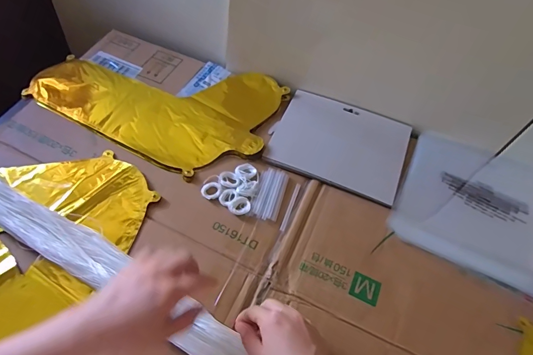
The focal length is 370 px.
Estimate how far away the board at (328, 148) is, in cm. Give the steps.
Opposite edges: (276, 122), (402, 170)
Real size: about 20.6 cm
Size in the image = sqrt((402 - 276)^2 + (170 - 122)^2) = 135 px
Depth = focal length * real size / size in the image = 370 * 20.6 / 135 = 56.5 cm
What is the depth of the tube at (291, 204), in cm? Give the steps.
Opposite edges: (299, 183), (281, 231)
Real size: about 7.1 cm
Size in the image = sqrt((299 - 281)^2 + (231 - 183)^2) = 51 px
Depth = focal length * real size / size in the image = 370 * 7.1 / 51 = 51.5 cm
